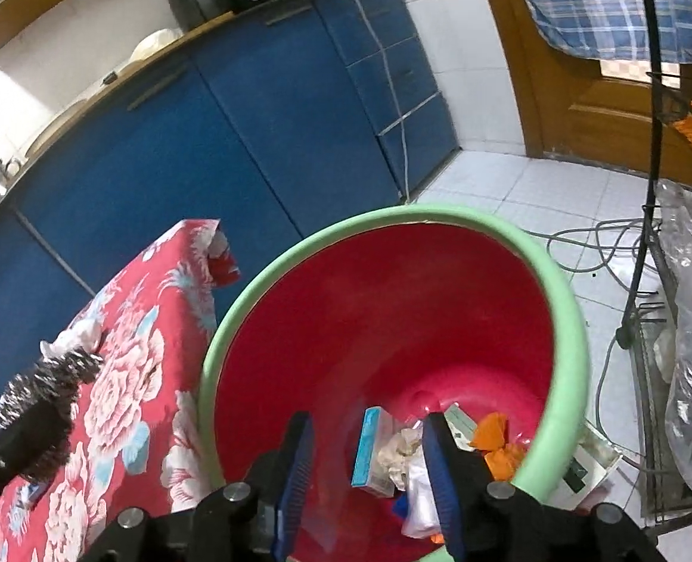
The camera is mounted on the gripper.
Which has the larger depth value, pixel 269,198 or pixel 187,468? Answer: pixel 269,198
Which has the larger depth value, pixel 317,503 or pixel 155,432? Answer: pixel 317,503
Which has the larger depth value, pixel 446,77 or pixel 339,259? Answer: pixel 446,77
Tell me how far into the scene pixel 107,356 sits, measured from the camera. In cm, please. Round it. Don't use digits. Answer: twenty-nine centimetres
